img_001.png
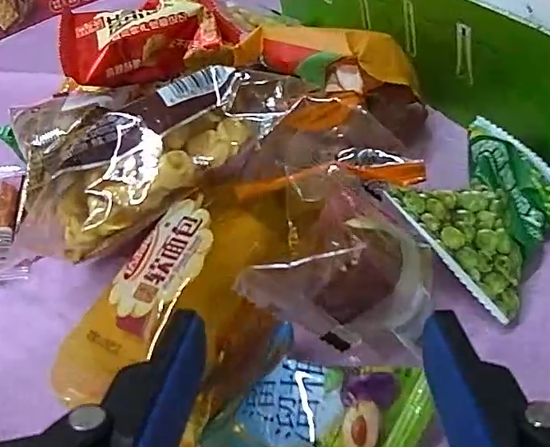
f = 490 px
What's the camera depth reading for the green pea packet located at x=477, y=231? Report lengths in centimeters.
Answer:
Around 14.9 cm.
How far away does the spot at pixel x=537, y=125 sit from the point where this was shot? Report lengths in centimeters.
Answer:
That's 17.3 cm.
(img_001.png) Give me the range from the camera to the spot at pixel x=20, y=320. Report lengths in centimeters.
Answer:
19.9 cm, roughly.
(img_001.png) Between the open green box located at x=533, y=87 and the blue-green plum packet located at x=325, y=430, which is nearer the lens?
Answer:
I'd say the blue-green plum packet.
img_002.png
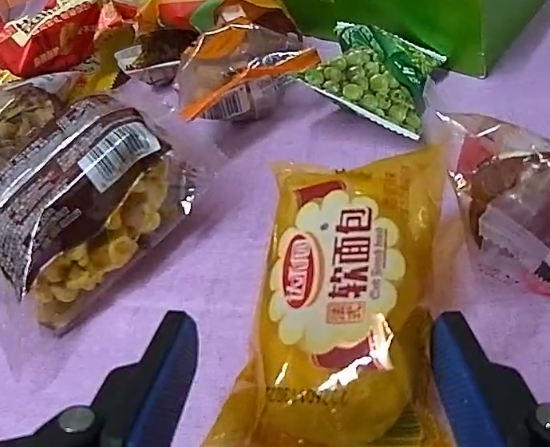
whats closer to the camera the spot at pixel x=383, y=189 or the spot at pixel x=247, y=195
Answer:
The spot at pixel x=383, y=189 sits closer.
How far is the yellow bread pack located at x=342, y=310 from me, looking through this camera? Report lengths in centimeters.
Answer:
Roughly 10.5 cm.
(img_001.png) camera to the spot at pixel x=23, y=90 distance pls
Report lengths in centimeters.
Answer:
Somewhere near 36.8 cm.
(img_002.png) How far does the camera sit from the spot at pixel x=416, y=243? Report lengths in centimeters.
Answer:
11.5 cm.
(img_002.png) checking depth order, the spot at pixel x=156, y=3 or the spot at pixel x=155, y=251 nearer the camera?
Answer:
Closer: the spot at pixel x=155, y=251
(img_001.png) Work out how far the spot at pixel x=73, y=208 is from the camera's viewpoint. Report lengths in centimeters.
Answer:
The camera is 15.3 cm from the spot at pixel x=73, y=208.
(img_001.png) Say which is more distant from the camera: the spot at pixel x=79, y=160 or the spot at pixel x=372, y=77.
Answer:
I think the spot at pixel x=372, y=77.
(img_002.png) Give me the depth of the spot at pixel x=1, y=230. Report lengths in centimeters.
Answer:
I'd estimate 16.8 cm.
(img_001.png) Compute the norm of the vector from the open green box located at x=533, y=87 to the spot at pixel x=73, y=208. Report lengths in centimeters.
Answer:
Estimated: 17.2 cm.
